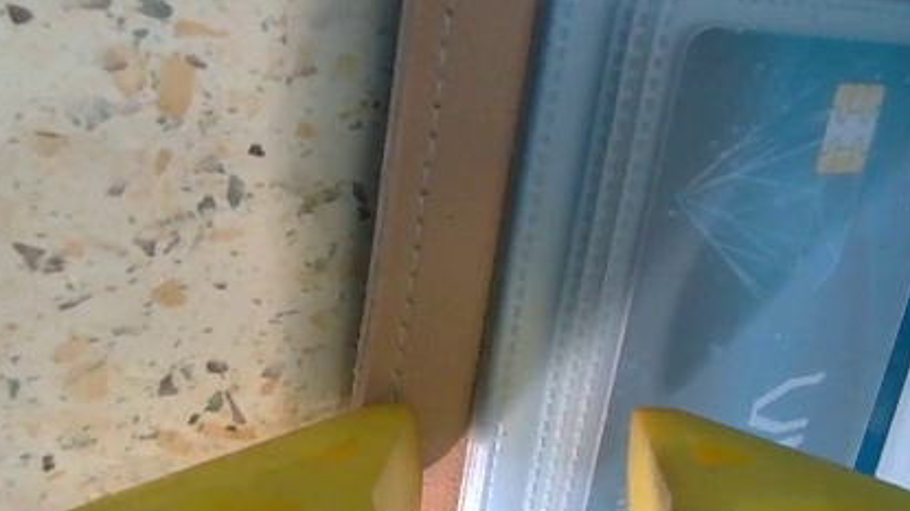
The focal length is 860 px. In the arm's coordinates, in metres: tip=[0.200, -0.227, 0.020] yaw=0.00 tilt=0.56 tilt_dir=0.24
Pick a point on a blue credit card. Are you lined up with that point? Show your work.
Blue credit card: pixel (797, 229)
Where the gripper would land: (518, 447)
Error right in the picture ~ 0.035 m
Error up in the picture ~ 0.020 m
Picture right, in the arm's axes = (cos(yaw), sin(yaw)) = (cos(0.00), sin(0.00)) = (1.000, 0.000)
Picture up, in the arm's axes = (-sin(yaw), cos(yaw)) = (0.000, 1.000)
Move = error right * picture right + error up * picture up = 0.035 * (1.000, 0.000) + 0.020 * (0.000, 1.000) = (0.035, 0.020) m
New position = tip + move = (0.200, -0.227) + (0.035, 0.020) = (0.235, -0.207) m
Distance to move = sqrt(0.035**2 + 0.020**2) = 0.040 m
Lined up (within 0.02 m)? 0.040 >= 0.02, so no
